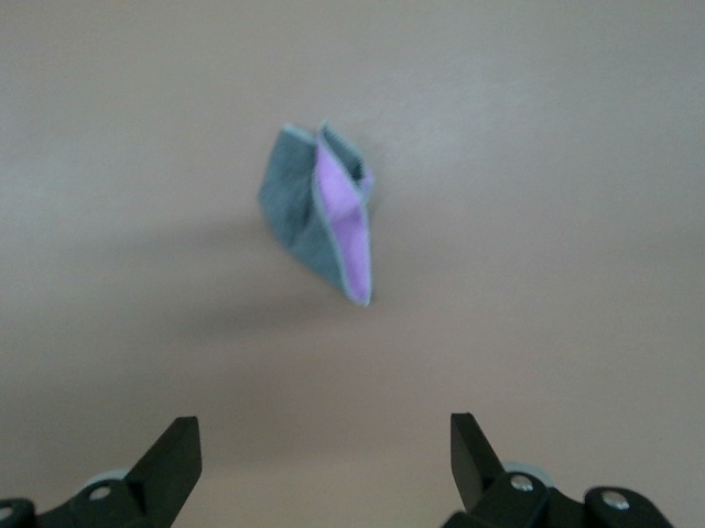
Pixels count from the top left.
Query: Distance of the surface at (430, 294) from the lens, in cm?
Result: roughly 51.9 centimetres
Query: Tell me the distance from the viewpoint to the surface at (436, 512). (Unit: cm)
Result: roughly 58.7 centimetres
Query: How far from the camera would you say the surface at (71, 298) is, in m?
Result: roughly 0.525 metres
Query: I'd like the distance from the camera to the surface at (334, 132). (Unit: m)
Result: roughly 0.465 metres
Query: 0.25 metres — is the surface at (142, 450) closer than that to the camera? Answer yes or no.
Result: no
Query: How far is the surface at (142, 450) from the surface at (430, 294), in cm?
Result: roughly 43.7 centimetres
